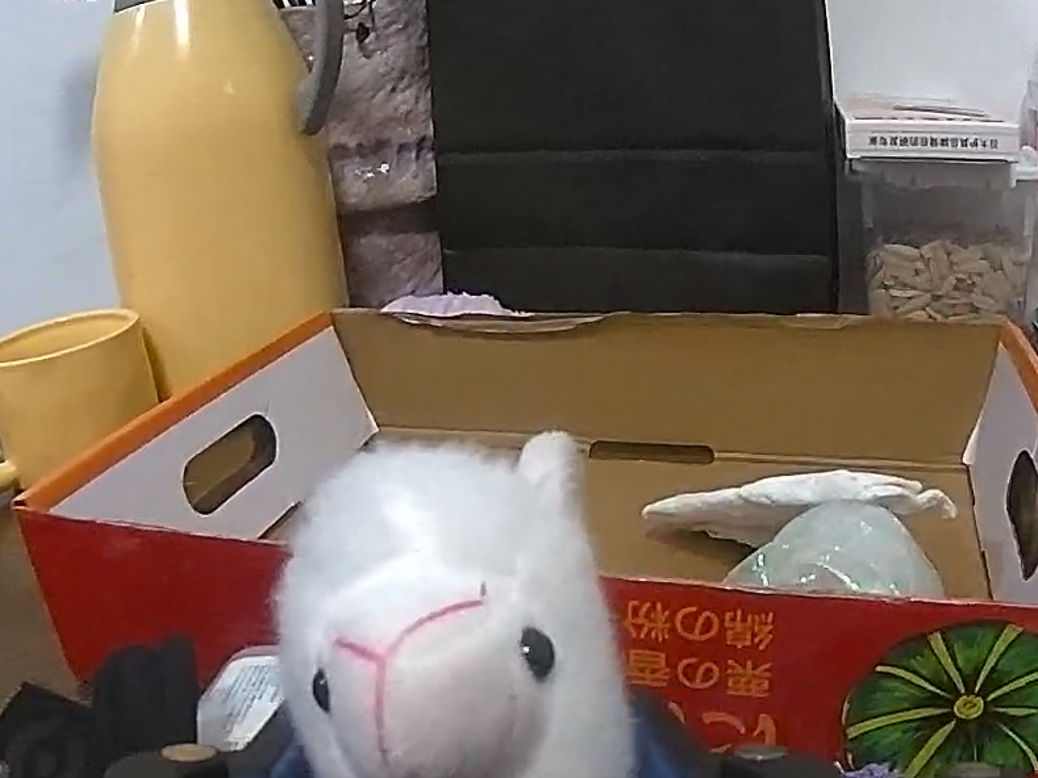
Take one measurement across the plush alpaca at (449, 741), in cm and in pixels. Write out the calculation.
Actual size ≈ 3.8 cm
Edge pixels: (315, 773), (626, 700)
Apparent size = √((626 − 315)² + (773 − 700)²) = 319 px
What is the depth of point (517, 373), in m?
0.465
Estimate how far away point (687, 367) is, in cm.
43.3
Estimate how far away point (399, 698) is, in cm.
10.1
